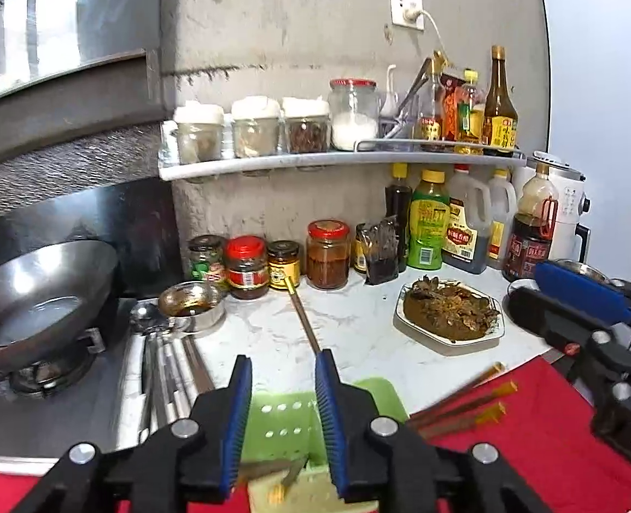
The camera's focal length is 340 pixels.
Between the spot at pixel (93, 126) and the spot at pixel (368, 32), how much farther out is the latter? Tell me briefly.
It's 13.0 centimetres farther away.
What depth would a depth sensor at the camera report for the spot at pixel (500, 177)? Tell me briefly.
The depth is 76.7 centimetres.
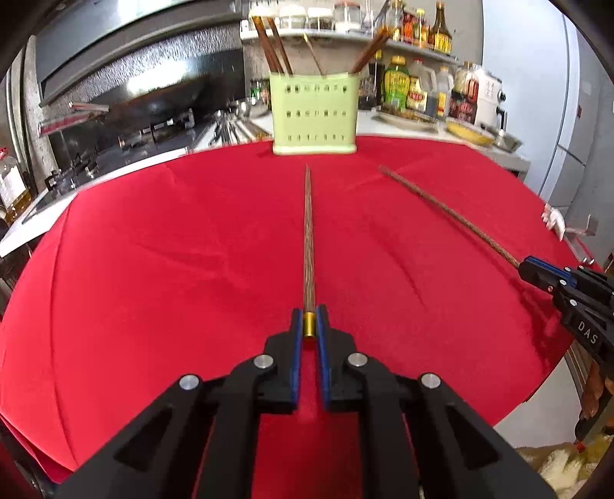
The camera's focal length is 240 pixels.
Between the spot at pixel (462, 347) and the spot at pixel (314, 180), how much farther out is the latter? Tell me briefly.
It's 15.7 centimetres farther away.
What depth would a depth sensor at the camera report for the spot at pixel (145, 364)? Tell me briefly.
The depth is 12.0 centimetres.
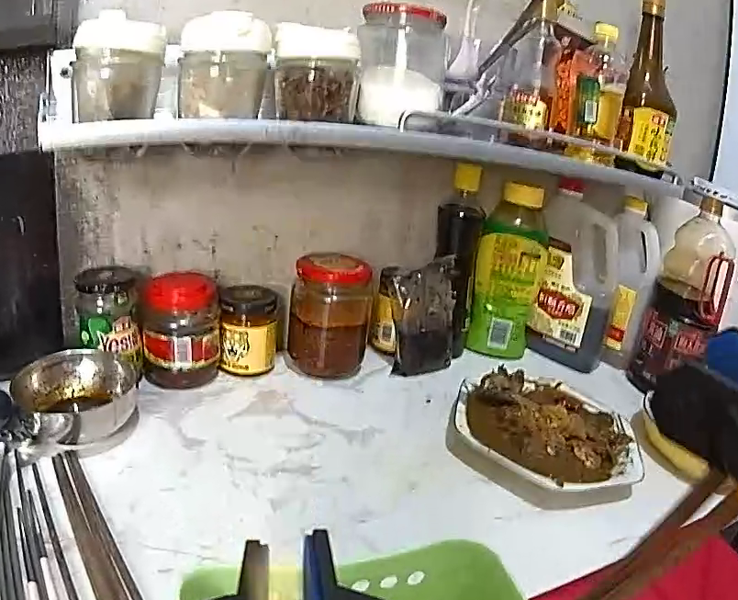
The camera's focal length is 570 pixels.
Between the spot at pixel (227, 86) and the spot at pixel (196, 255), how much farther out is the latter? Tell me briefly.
It's 14.7 centimetres farther away.
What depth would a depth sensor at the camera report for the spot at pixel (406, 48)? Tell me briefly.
The depth is 53.9 centimetres.
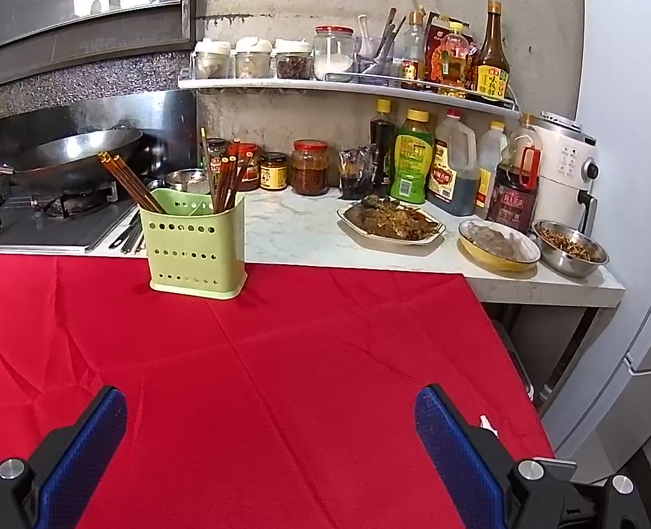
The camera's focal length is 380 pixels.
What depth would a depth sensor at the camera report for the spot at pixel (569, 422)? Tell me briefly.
The depth is 86.3 centimetres.
